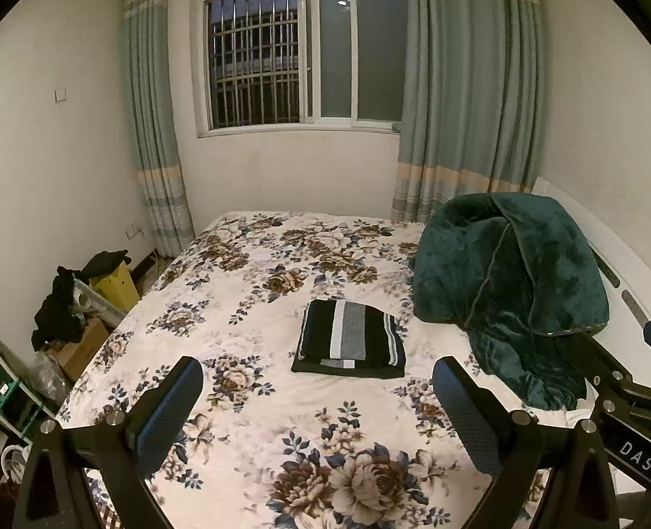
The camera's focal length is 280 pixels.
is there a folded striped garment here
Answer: Yep
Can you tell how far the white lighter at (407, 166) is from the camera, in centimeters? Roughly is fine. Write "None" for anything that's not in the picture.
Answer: None
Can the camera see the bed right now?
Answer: Yep
